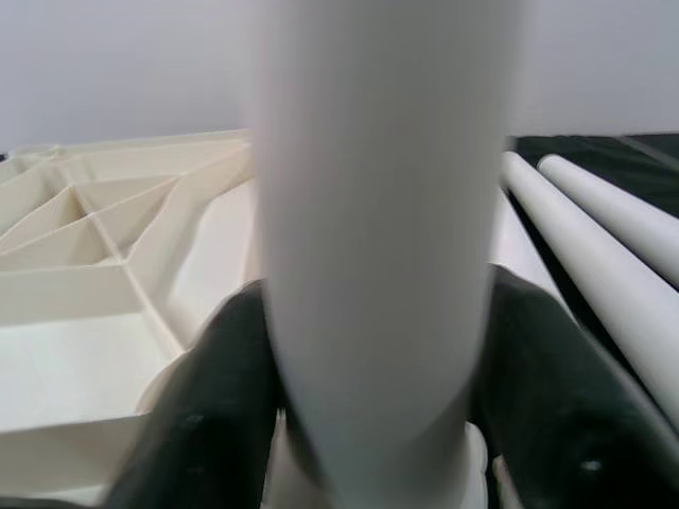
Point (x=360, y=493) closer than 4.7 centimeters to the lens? no
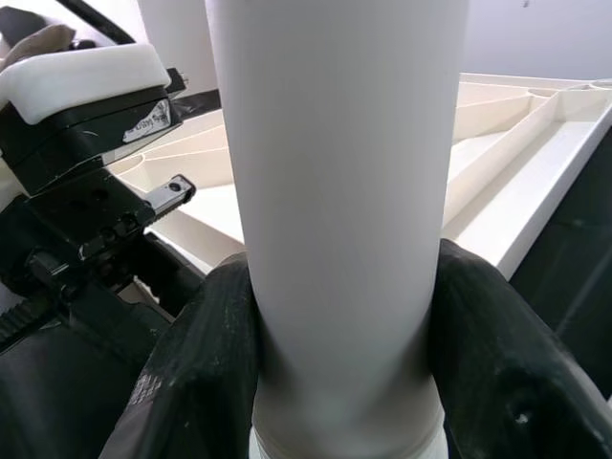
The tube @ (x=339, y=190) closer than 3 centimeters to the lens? no
